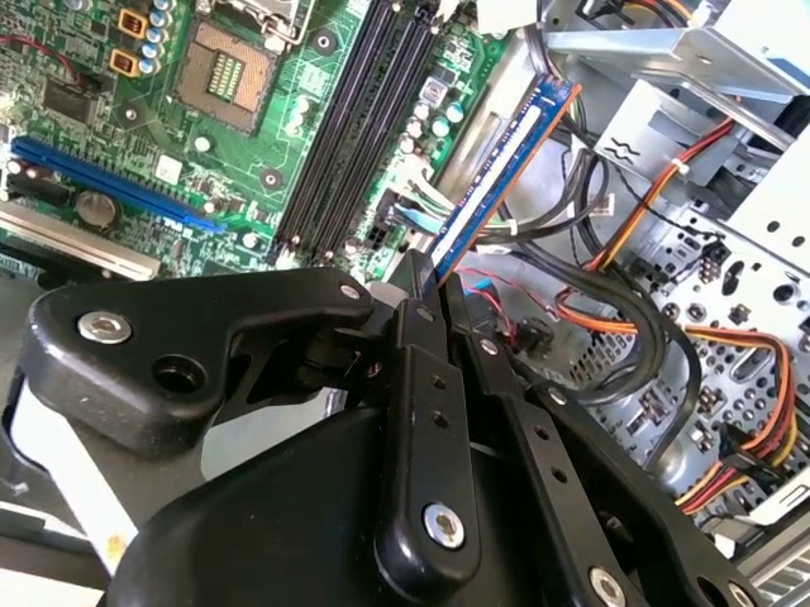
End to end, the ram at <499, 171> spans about 63 mm.
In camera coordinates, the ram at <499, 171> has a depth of 143 mm.
